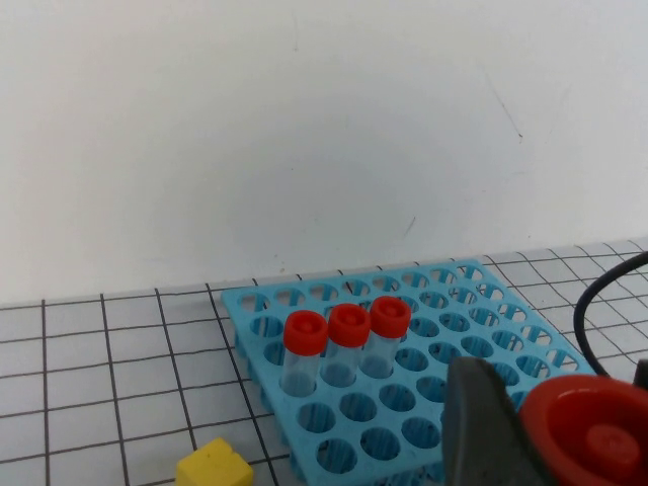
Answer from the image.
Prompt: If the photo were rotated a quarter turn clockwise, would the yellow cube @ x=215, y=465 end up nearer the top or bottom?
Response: top

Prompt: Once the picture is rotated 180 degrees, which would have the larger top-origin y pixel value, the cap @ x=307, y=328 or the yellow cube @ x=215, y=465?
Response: the cap

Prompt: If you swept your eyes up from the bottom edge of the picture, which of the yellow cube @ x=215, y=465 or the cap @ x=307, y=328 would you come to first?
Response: the yellow cube

